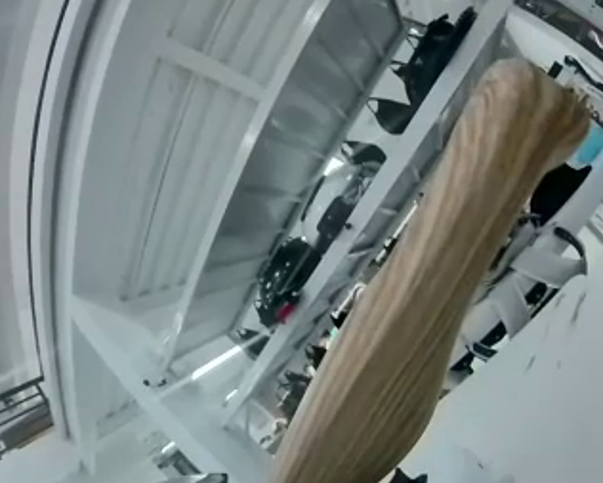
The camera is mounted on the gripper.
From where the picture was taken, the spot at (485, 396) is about 0.4 metres away.
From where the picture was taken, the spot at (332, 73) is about 1.1 metres away.
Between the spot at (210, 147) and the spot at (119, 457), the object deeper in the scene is the spot at (119, 457).
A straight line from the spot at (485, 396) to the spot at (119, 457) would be 5.3 metres long.
